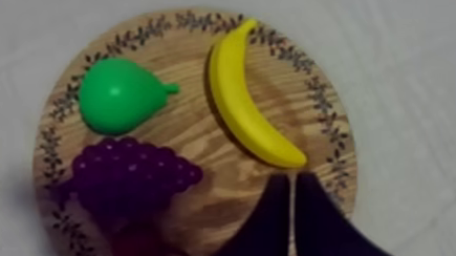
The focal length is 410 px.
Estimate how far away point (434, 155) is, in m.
0.46
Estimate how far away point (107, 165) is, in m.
0.32
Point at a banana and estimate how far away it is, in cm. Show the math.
Position in the image: (256, 134)
Edge pixels: (225, 35), (273, 165)
Span in the image = √((273 − 225)² + (165 − 35)²) = 139 px
True span ≈ 13.6 cm
Distance from the camera = focal length × true span / span in the image = 410 × 13.6 / 139 = 40.1 cm
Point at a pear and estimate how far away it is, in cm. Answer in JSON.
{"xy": [124, 92], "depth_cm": 33.0}
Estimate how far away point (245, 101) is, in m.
0.38
